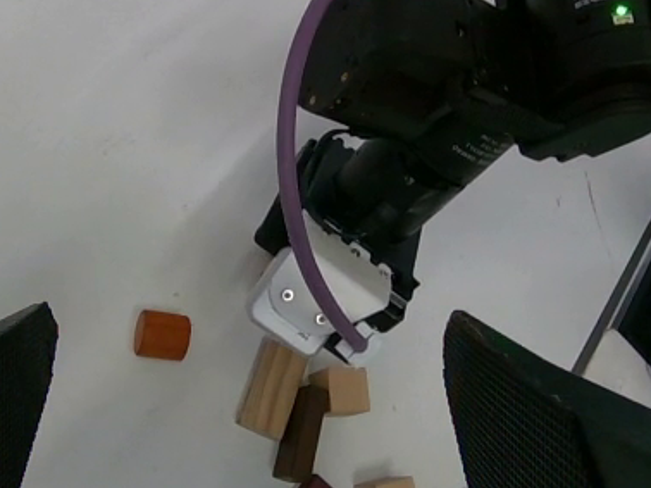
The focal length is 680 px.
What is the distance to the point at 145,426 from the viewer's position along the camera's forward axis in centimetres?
41.1

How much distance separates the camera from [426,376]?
519mm

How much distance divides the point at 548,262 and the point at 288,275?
1.208 feet

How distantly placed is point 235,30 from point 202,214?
0.165 meters

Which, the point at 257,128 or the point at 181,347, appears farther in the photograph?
the point at 257,128

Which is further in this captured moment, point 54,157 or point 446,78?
point 54,157

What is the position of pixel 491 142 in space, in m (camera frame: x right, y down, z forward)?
(0.078, -0.048, 0.327)

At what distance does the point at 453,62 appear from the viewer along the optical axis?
279mm

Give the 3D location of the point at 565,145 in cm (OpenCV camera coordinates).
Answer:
(10.5, -4.3, 30.4)

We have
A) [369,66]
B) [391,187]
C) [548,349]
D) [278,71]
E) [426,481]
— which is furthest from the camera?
[548,349]

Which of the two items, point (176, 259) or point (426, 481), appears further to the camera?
point (426, 481)

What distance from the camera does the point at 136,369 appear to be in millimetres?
420

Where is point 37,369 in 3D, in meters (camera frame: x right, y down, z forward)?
(-0.060, 0.026, 0.135)

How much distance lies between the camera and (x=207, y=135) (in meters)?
0.497

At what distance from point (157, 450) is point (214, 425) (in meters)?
0.040

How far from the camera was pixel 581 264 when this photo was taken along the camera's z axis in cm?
63.4

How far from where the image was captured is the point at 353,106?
0.293 m

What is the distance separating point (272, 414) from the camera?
1.436 ft

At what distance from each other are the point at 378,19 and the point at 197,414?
0.274m

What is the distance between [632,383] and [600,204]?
17.2cm

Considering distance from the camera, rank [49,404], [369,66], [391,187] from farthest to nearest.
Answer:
1. [49,404]
2. [391,187]
3. [369,66]

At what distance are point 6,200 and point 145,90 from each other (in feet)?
0.432

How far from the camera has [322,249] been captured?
13.13 inches
